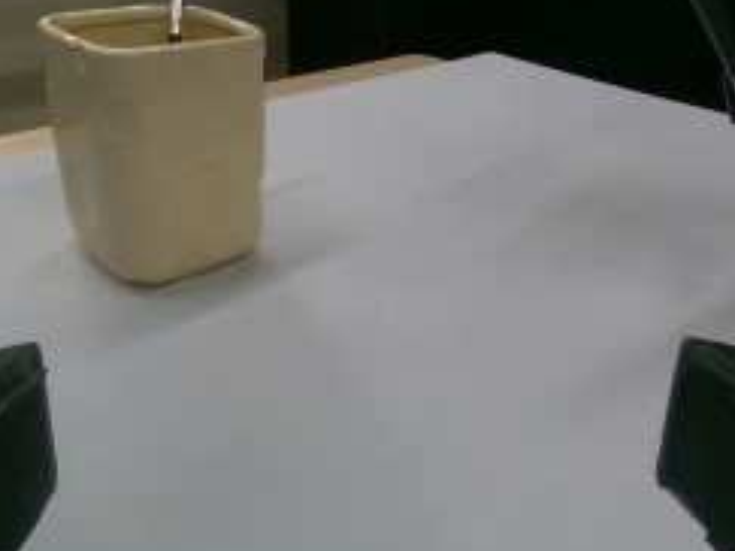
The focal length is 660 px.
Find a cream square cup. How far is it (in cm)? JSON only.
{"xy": [155, 101], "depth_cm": 25.9}
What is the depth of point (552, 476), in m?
0.226
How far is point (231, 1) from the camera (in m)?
1.734
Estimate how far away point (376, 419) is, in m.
0.246
